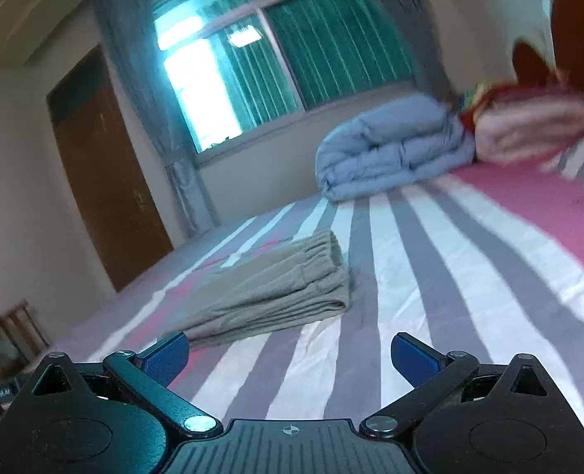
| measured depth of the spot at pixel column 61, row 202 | 87.5 inches |
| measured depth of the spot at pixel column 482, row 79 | 60.2 inches |
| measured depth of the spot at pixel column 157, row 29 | 72.4 inches |
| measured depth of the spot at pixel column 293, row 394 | 10.4 inches |
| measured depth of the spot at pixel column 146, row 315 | 26.2 inches |
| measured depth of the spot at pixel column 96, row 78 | 76.3 inches |
